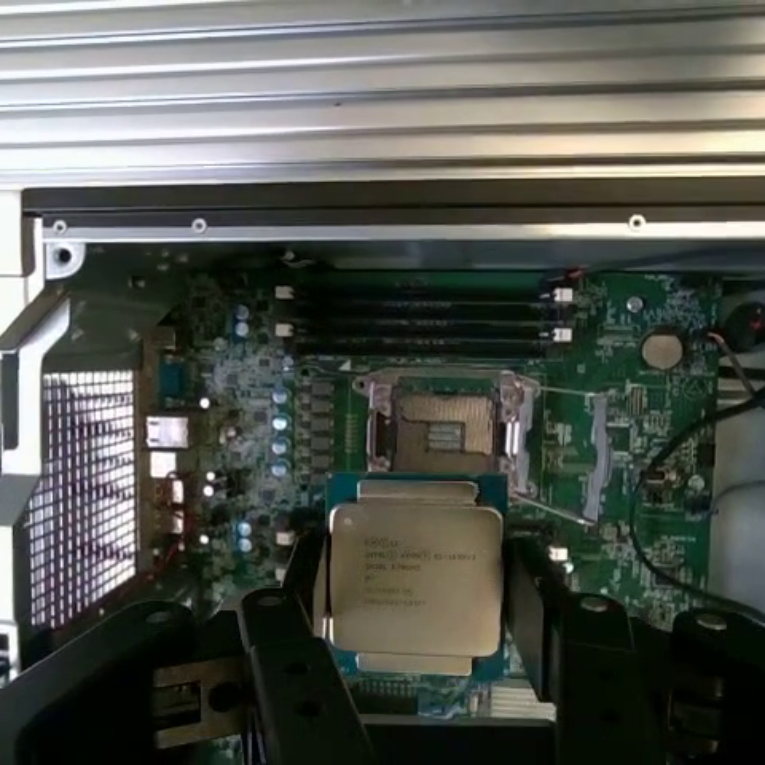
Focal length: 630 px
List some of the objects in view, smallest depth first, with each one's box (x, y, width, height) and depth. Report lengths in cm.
1. metal CPU socket: [328, 499, 176, 158], 14.0 cm
2. green circuit board: [159, 269, 561, 447], 33.5 cm
3. metal CPU socket: [354, 367, 185, 125], 34.5 cm

